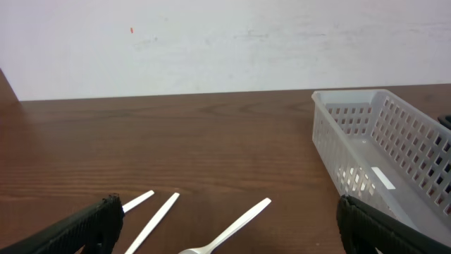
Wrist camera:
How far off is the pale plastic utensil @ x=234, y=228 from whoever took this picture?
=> Approximately 10.7 inches.
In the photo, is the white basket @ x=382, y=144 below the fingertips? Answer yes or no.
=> No.
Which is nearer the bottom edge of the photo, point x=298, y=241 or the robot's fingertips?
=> Point x=298, y=241 is closer to the bottom edge than the robot's fingertips.
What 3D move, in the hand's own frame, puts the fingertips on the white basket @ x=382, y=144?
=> The TCP reaches the white basket @ x=382, y=144 after a tool-frame translation of 10.0 inches to the right, 4.6 inches down and 9.9 inches forward.
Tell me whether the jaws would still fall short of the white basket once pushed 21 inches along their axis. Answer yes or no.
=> no
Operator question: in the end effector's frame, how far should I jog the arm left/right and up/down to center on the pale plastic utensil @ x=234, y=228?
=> The sideways and vertical offset from the gripper's axis to the pale plastic utensil @ x=234, y=228 is 0.3 inches to the right and 6.1 inches down.
